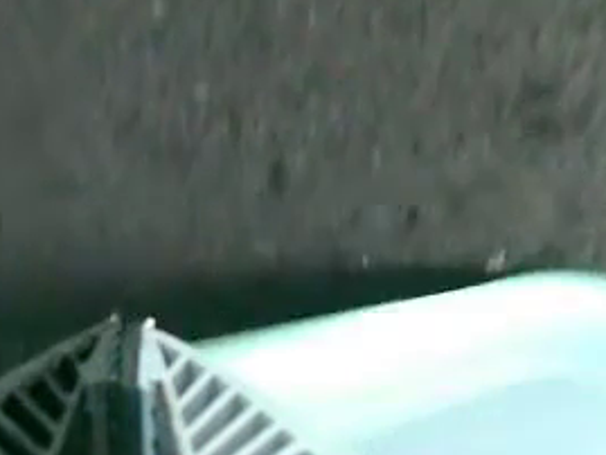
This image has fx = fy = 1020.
**Question:** What depth does the camera see the spot at (246, 253) at, in cm? Roughly is fine.
**Answer:** 19 centimeters.

**Question:** From where this photo was taken, how far away is the spot at (88, 183), in cm? Roughly is fine.
**Answer:** The depth is 18 centimeters.

**Question:** The spot at (372, 221) — depth, in cm? Roughly is fine.
**Answer:** It's about 19 centimeters away.

**Question:** Distance of the spot at (372, 221) relative to the spot at (88, 183), in cm? Roughly is fine.
**Answer:** They're about 5 centimeters apart.

